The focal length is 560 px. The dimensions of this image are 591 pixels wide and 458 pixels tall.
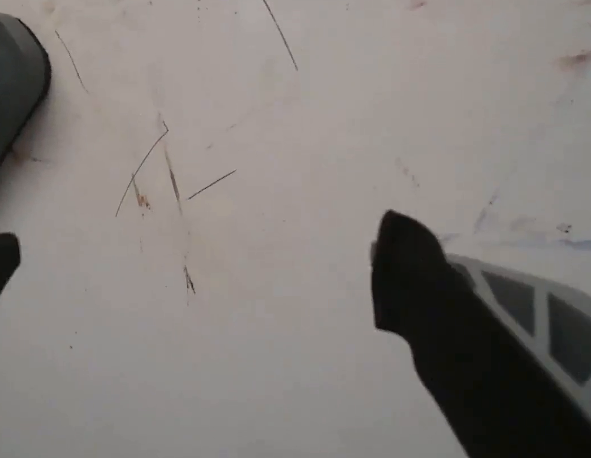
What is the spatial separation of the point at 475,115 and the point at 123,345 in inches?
7.91

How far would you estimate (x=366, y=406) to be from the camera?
0.24 m

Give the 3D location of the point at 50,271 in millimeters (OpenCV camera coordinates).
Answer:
(-132, 27, 293)

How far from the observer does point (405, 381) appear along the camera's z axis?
0.773 feet

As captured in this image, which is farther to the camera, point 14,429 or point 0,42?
point 14,429

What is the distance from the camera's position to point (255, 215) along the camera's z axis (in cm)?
24.0

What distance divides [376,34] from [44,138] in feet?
0.59

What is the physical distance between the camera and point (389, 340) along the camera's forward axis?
0.23 metres

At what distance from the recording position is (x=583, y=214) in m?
0.20

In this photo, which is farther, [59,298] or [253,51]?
[59,298]

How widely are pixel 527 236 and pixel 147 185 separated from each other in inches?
6.28

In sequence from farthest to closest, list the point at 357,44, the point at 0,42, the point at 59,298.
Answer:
the point at 59,298, the point at 0,42, the point at 357,44

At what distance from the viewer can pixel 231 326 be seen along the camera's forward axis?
0.26m

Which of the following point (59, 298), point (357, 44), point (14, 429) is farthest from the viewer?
point (14, 429)

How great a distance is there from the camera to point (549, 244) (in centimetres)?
20.3

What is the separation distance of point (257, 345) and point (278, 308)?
0.072ft

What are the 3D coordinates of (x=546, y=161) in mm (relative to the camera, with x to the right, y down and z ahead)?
(86, -22, 195)

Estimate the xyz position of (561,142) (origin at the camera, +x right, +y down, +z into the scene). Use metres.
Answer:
(0.091, -0.027, 0.192)

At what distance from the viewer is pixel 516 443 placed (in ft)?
0.27

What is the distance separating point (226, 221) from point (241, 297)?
34mm

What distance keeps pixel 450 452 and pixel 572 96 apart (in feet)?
0.47

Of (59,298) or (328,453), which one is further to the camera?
(59,298)

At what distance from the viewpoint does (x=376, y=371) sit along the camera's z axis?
0.784 feet
